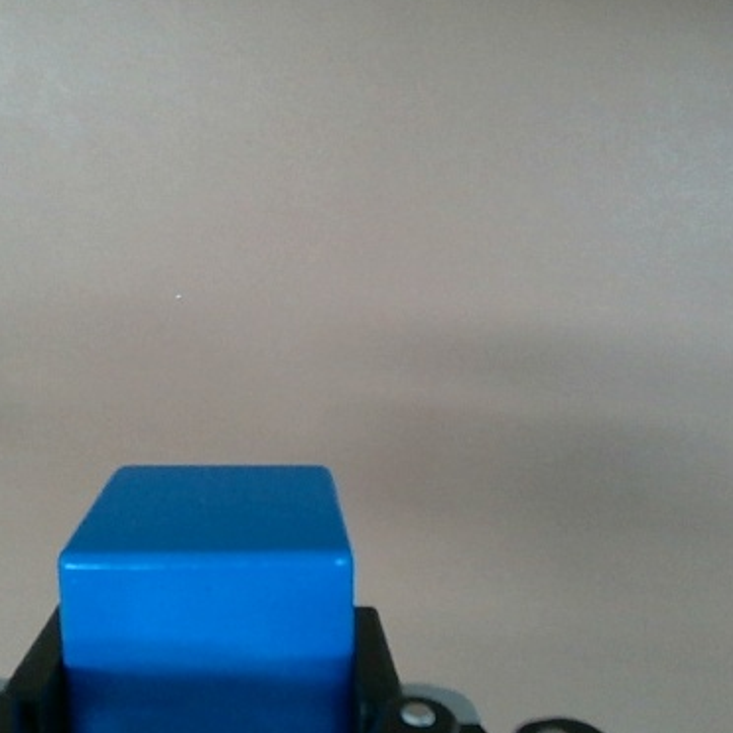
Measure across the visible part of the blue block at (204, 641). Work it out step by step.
Real size: about 4.8 cm
Endpoints: (64, 641), (353, 641)
Apparent size = 353 - 64 = 289 px
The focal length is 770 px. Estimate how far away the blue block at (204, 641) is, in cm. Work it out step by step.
Depth = focal length * real size / apparent size = 770 * 4.8 / 289 = 12.8 cm
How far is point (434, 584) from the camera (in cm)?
53.0
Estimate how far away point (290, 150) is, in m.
0.466
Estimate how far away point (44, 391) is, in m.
0.506
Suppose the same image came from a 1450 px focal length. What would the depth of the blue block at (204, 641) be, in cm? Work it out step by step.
Depth = focal length * real size / apparent size = 1450 * 4.8 / 289 = 24.1 cm
